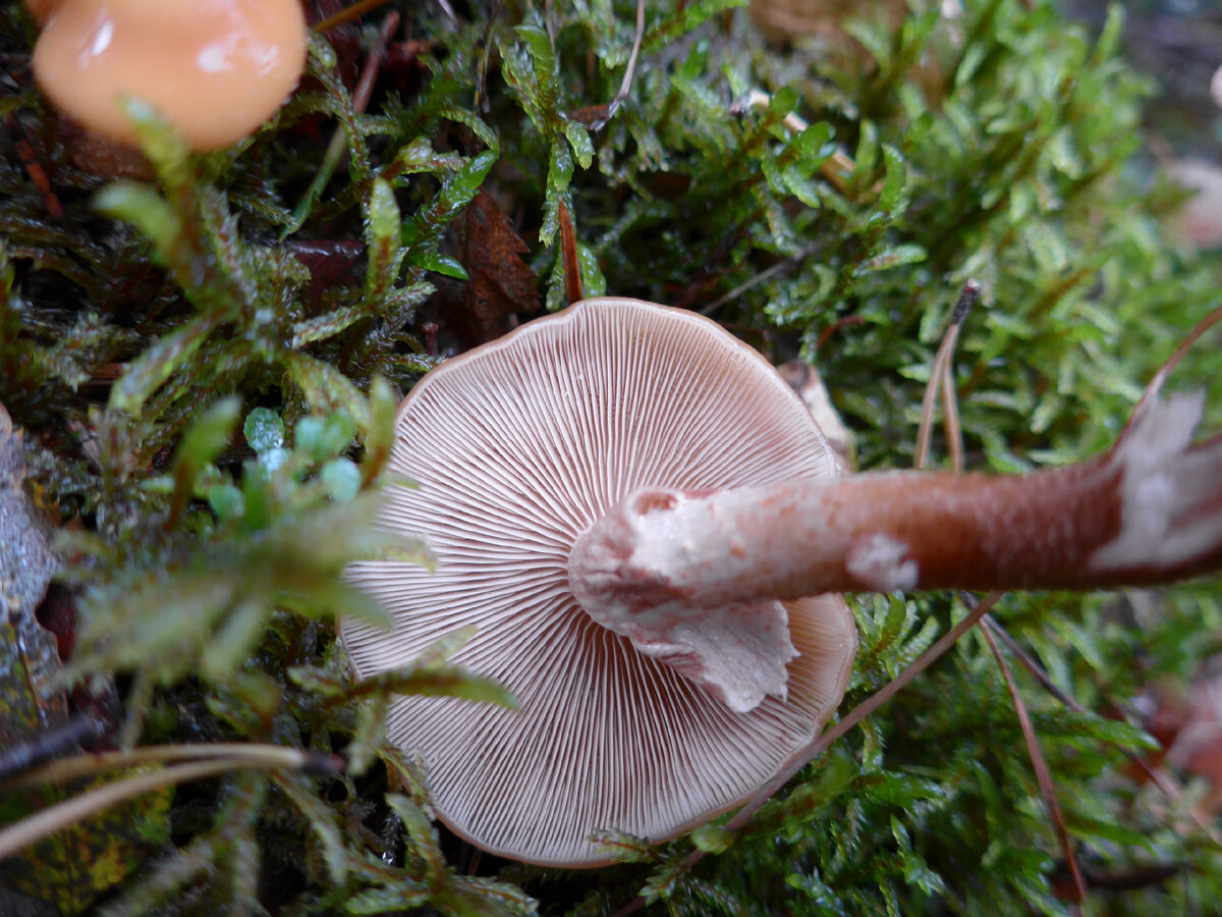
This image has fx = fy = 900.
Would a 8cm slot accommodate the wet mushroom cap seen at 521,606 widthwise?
Yes.
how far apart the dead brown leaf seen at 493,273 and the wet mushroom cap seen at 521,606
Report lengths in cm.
My estimate is 3.0cm.
